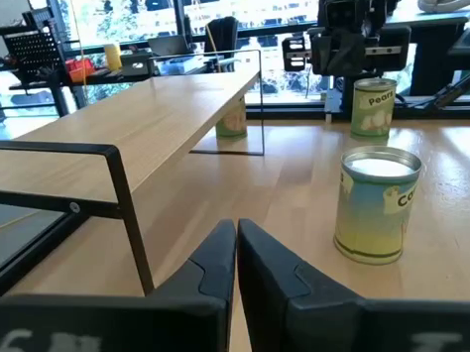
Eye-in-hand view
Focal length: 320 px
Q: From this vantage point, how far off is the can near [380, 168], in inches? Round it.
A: Approximately 12 inches
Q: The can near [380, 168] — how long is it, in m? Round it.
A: Approximately 0.12 metres
